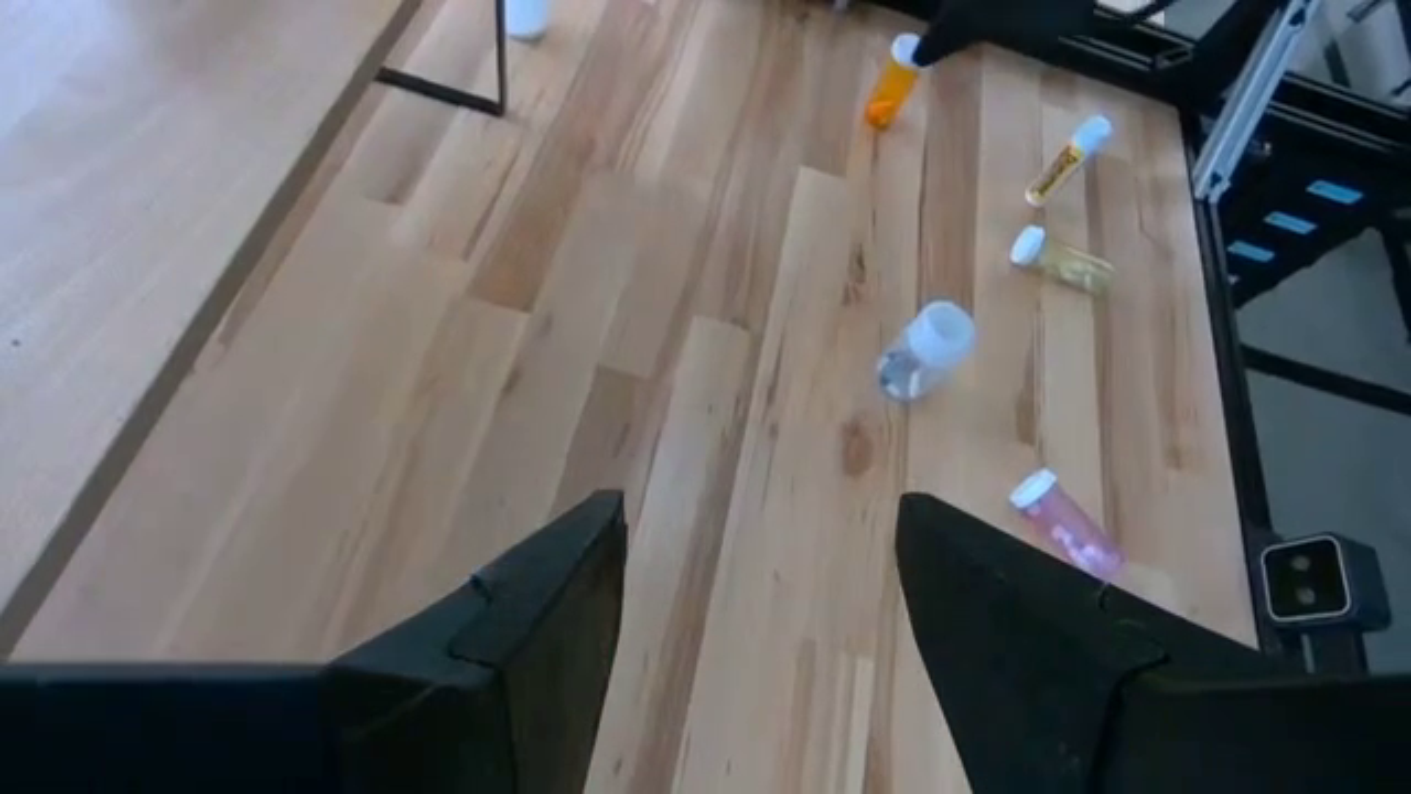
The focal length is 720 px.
Prompt: How long is the small white-capped bottle near x=933, y=345 in reality?
a. 5 cm
b. 3 cm
c. 2 cm
d. 7 cm
Response: d

Prompt: Hey, how wide's the small white-capped bottle near x=933, y=345?
a. 3 cm
b. 7 cm
Response: a

